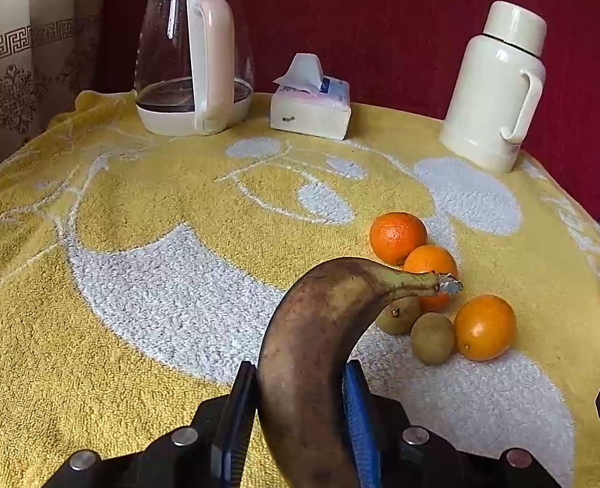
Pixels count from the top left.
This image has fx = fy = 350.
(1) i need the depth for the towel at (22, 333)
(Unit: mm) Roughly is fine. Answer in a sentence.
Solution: It's about 152 mm away.
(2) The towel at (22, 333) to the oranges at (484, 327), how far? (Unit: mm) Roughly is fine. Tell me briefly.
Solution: 268 mm or so.
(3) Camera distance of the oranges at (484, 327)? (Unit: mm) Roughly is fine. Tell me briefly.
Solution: Around 167 mm.
